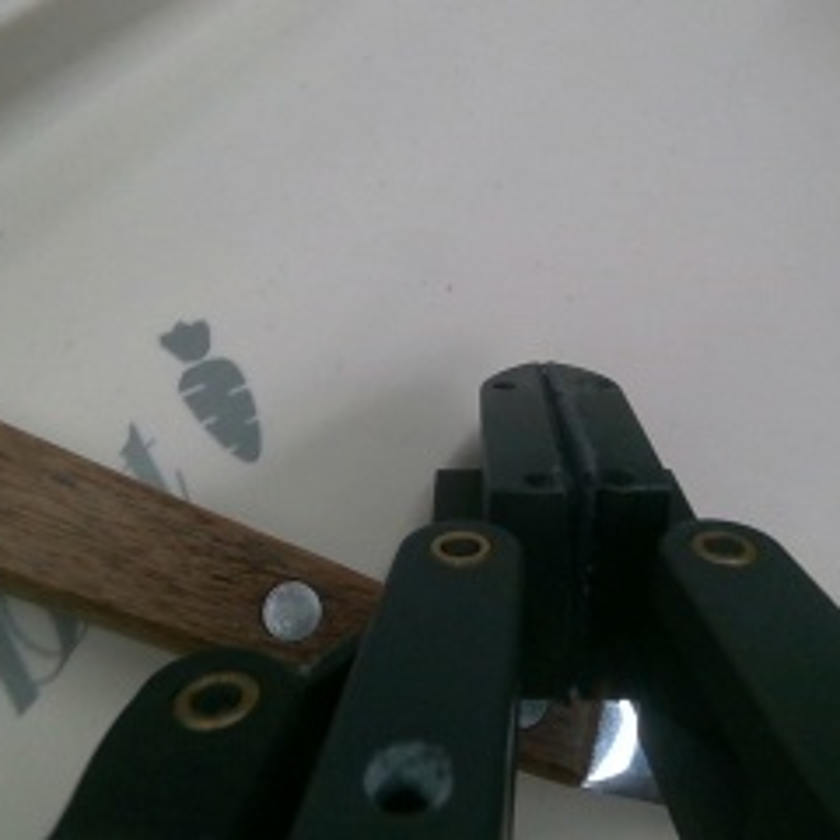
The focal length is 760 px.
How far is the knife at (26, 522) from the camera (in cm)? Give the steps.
Physical size: about 1.6 cm
Edge pixels: (1, 585), (59, 446)
Apparent size = sqrt((59 - 1)^2 + (585 - 446)^2) = 151 px
Depth = focal length * physical size / apparent size = 760 * 1.6 / 151 = 8.1 cm
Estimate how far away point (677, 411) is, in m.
0.130
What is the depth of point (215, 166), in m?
0.110
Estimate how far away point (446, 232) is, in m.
0.122
